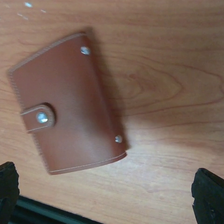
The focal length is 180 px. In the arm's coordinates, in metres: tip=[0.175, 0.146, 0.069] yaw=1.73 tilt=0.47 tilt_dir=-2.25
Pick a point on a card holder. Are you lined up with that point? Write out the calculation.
Card holder: at (69, 102)
Where the gripper would land: (131, 140)
Gap right in the image ≈ -0.043 m
Gap up in the image ≈ 0.032 m
Image right, in the arm's axes = (cos(yaw), sin(yaw)) = (cos(1.73), sin(1.73)) = (-0.159, 0.987)
Image up, in the arm's axes = (-sin(yaw), cos(yaw)) = (-0.987, -0.159)
Move = gap right × image right + gap up × image up = -0.043 × (-0.159, 0.987) + 0.032 × (-0.987, -0.159) = (-0.025, -0.048) m
New position = tip + move = (0.175, 0.146) + (-0.025, -0.048) = (0.150, 0.098) m
Distance to move = √((-0.025)² + (-0.048)²) = 0.054 m
Lined up (within 0.02 m)? 0.054 ≥ 0.02, so no
